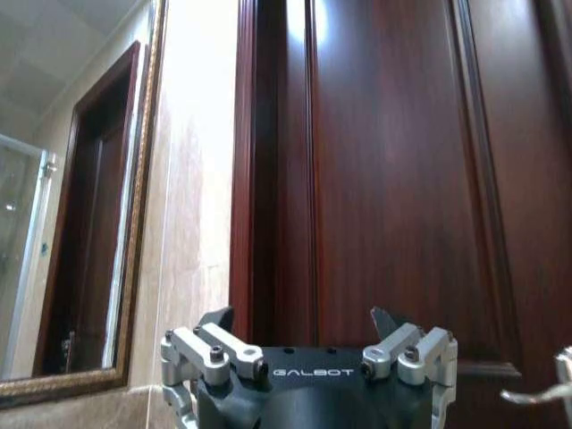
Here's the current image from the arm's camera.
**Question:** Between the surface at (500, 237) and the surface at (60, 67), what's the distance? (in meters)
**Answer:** 2.37 metres.

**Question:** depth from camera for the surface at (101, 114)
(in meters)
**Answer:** 1.73 metres.

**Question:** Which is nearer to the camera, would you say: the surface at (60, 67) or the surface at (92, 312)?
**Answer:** The surface at (92, 312).

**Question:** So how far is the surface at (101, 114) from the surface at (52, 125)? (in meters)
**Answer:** 0.64 metres.

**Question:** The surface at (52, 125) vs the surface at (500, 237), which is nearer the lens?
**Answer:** The surface at (500, 237).

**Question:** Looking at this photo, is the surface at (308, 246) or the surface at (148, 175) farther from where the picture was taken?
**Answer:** The surface at (148, 175).

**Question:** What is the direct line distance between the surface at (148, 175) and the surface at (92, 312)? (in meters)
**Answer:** 0.78 metres.

